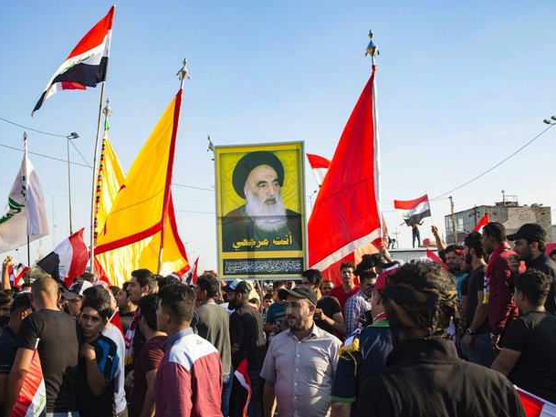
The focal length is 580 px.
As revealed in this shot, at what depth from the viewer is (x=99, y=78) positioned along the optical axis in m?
11.9

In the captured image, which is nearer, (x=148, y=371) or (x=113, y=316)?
(x=148, y=371)

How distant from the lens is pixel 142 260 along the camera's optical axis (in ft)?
36.0

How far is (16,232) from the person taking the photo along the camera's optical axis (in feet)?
47.8

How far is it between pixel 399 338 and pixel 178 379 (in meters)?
1.91

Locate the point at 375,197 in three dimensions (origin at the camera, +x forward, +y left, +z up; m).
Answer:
(8.88, -1.49, 0.17)

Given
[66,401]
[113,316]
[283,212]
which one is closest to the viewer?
[66,401]

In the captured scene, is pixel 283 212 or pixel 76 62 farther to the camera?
pixel 76 62

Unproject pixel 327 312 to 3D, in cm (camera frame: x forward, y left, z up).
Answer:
(691, -59, -124)

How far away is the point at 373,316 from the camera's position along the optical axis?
415 cm

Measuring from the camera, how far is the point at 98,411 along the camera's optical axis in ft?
15.1

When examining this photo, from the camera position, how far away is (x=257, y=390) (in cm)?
702

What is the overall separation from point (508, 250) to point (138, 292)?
13.9 ft

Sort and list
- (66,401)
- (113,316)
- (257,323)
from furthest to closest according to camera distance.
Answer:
(257,323), (113,316), (66,401)

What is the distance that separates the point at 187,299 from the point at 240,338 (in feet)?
9.58

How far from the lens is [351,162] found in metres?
9.38

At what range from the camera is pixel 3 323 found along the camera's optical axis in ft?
18.8

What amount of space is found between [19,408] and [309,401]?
216 centimetres

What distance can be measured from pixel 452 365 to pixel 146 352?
9.89ft

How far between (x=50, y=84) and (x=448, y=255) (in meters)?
8.01

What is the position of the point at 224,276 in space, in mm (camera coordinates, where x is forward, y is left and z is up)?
(8332, 779, -977)

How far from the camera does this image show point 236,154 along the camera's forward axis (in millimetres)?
8548

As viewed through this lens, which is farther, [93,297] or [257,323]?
[257,323]
